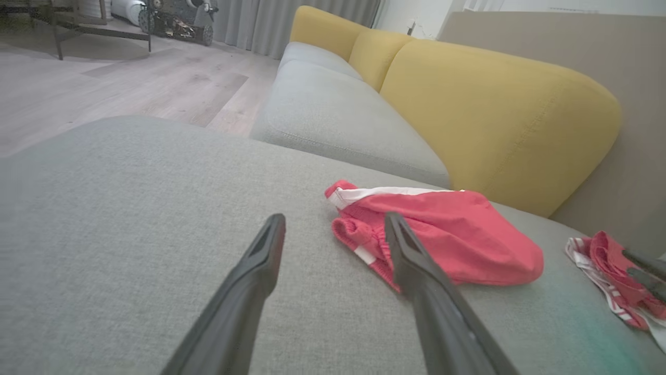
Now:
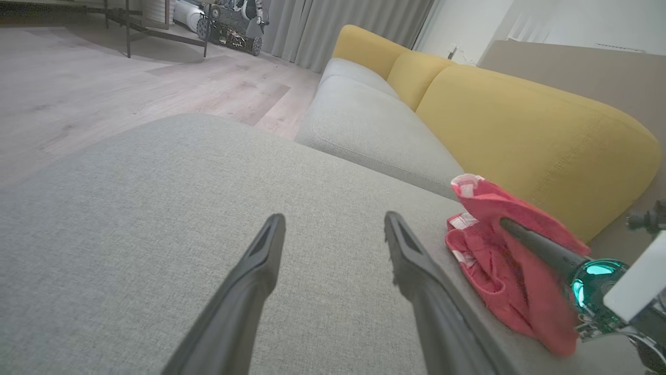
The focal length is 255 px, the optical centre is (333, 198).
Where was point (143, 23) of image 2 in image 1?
[76, 20]
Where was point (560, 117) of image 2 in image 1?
[522, 85]
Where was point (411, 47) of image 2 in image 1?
[370, 25]
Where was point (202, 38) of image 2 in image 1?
[145, 31]
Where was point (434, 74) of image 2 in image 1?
[394, 52]
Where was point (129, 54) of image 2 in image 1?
[60, 56]
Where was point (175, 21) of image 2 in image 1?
[113, 15]
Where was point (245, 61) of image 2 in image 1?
[196, 52]
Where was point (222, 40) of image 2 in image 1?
[169, 32]
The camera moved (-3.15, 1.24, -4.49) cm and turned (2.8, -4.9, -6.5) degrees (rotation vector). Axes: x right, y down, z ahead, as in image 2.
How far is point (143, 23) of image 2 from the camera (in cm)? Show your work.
Same point in image 1: (76, 20)
Lens distortion: too large to triangulate
Depth by eye ≈ 238.7 cm
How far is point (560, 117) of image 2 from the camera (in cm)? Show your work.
Same point in image 1: (522, 85)
Lens distortion: too large to triangulate
Depth by eye ≈ 63.8 cm
